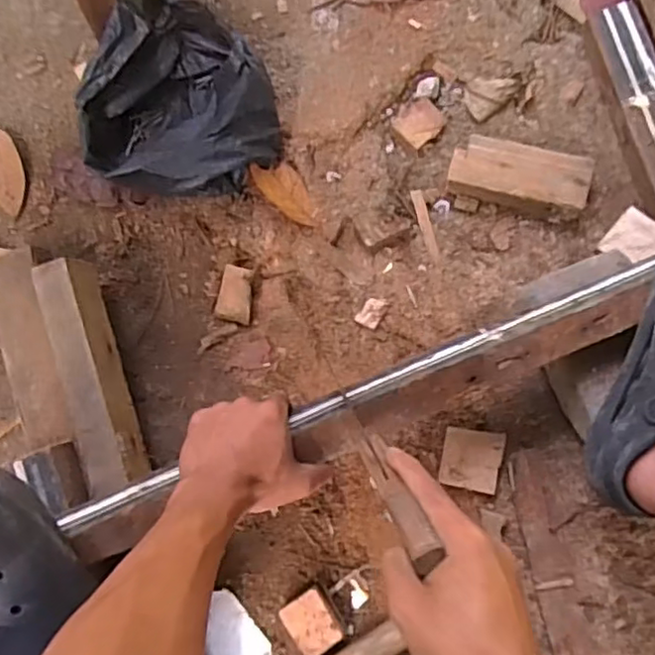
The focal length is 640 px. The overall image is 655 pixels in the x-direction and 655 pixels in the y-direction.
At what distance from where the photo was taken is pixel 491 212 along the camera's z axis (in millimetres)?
707

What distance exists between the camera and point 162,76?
698 mm

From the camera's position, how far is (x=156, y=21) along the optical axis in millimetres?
695

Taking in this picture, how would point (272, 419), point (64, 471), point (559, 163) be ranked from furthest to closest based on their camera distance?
point (559, 163), point (64, 471), point (272, 419)

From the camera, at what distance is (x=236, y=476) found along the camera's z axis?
0.483 m

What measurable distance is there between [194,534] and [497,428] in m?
0.368

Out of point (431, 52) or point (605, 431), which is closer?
point (605, 431)

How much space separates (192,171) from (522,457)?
443 millimetres

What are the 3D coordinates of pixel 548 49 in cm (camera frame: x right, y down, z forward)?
(25.0, -31.4, 73.2)

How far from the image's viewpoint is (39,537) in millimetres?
458

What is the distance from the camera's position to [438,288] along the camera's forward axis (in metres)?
0.691

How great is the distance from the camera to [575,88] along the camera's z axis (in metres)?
0.717

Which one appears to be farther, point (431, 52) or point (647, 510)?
point (431, 52)

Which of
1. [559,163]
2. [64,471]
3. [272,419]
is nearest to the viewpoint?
[272,419]

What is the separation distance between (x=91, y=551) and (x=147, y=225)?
1.144 ft

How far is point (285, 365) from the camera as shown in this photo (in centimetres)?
67.7

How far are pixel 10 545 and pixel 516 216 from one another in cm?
56.8

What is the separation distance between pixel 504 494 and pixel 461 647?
0.331 meters

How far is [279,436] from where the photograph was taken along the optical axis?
51.6 centimetres

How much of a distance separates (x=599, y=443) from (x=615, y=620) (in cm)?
20.2

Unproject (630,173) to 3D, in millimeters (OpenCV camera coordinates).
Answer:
(325, -165, 695)

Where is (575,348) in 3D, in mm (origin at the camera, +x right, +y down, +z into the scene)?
(214, 18, 559)

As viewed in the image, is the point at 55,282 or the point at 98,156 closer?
the point at 55,282
